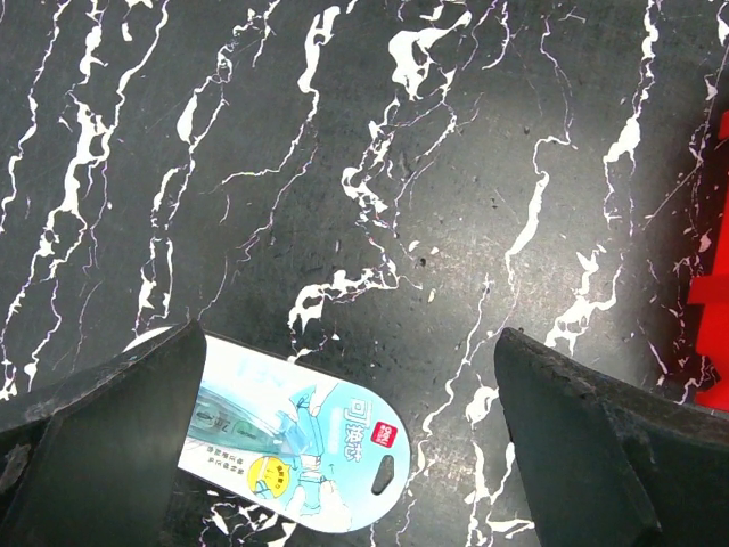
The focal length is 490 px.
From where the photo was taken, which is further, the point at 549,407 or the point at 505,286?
the point at 505,286

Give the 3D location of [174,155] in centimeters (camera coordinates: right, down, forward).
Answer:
(-10.7, -6.7, 27.6)

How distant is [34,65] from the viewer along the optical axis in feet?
0.923

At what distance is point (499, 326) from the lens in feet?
0.869

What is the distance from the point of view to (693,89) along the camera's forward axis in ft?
0.881

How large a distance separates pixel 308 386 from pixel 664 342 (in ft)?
0.625

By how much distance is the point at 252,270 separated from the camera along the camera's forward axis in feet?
0.888

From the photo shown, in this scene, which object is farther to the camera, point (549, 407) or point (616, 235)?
point (616, 235)

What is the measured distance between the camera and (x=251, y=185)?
0.273 metres

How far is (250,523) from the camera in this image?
263 millimetres

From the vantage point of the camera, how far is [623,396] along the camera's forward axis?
9.2cm

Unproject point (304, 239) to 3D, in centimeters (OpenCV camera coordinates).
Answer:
(-3.3, -1.8, 27.1)

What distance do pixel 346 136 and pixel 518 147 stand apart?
9.4 centimetres

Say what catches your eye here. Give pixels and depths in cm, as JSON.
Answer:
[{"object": "pale blue blister pack", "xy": [289, 445], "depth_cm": 25.8}]

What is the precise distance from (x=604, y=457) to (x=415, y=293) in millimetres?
184

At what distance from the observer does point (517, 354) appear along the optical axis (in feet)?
0.423

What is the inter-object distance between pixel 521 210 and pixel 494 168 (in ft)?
0.088
